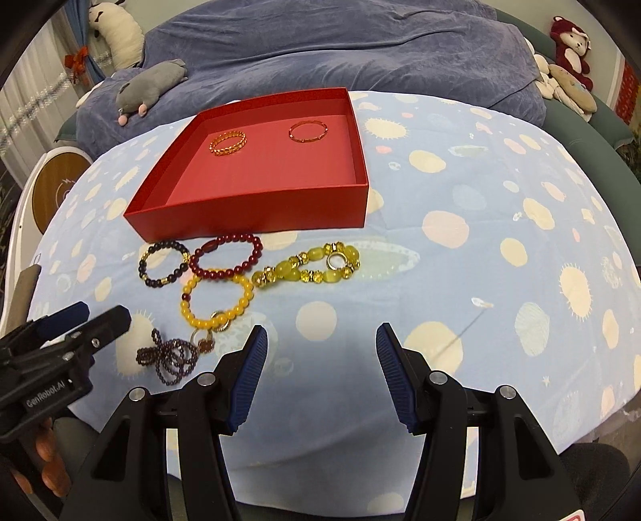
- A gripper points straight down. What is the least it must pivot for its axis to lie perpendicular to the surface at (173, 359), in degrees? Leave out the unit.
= 2
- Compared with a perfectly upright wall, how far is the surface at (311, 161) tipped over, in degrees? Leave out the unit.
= 90
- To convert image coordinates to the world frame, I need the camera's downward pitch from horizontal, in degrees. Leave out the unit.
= 57
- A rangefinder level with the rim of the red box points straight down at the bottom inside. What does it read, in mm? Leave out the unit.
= 48
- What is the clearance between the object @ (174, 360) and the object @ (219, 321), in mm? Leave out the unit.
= 13
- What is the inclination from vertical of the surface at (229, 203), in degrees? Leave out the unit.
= 1
